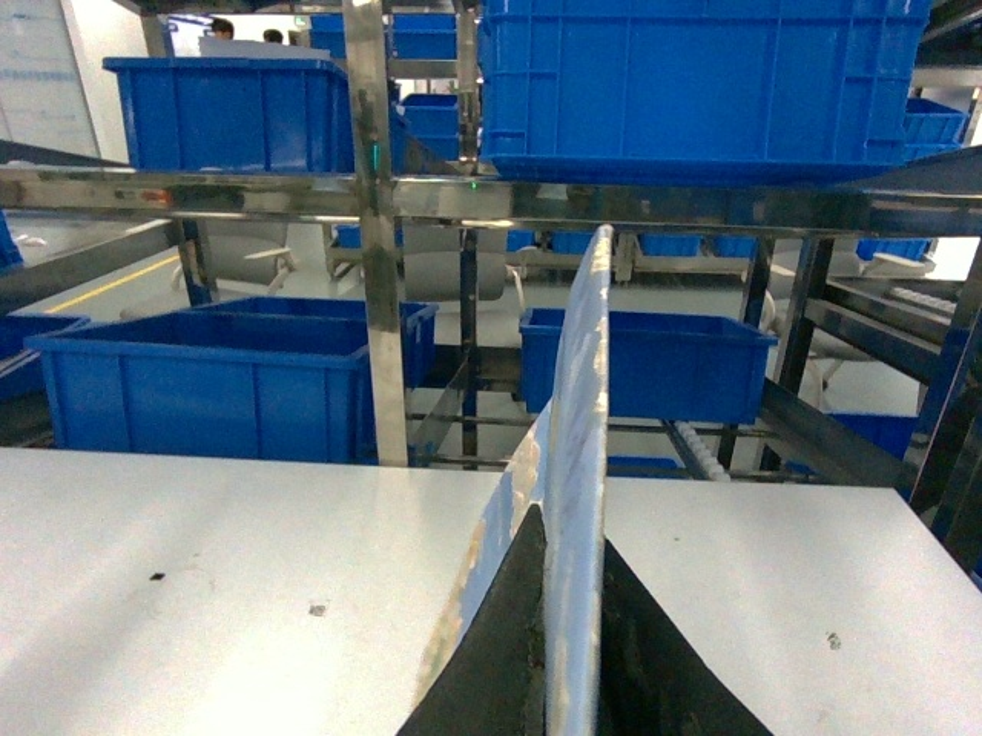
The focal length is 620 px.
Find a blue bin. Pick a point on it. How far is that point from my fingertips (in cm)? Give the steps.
Where the fingertips would meet: pixel (560, 521), depth: about 10.1 cm
Blue bin: pixel (574, 108), depth: about 59.9 cm
Forward = object depth - fingertip depth = 59.9 - 10.1 = 49.8 cm
Right of the fingertips: about 5.8 cm
Down from the fingertips: about -29.1 cm
Total distance = sqrt(forward^2 + right^2 + down^2) = sqrt(49.8^2 + 5.8^2 + (-29.1)^2) = 58.0 cm
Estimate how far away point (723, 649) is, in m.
0.53
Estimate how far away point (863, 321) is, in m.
1.10
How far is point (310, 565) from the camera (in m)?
0.62
